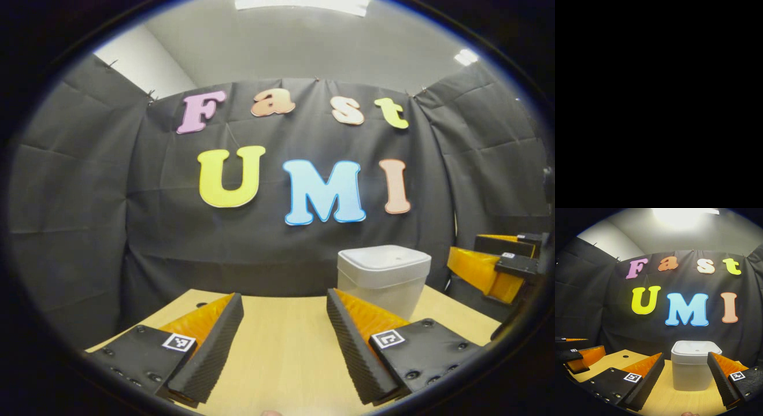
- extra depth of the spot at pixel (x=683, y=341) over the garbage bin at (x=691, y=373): 7 in
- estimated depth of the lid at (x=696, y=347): 13 in
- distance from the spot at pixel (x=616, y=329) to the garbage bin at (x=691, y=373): 34 in
